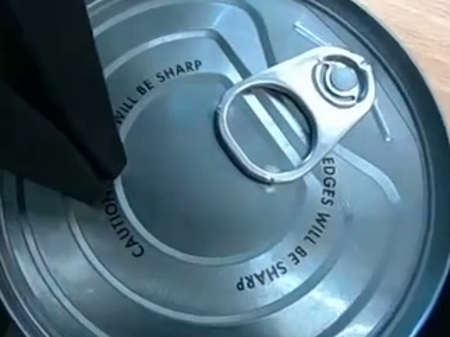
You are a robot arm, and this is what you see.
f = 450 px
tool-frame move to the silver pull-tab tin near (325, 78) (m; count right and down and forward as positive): 0.02, -0.04, -0.01
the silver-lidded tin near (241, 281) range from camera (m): 0.08
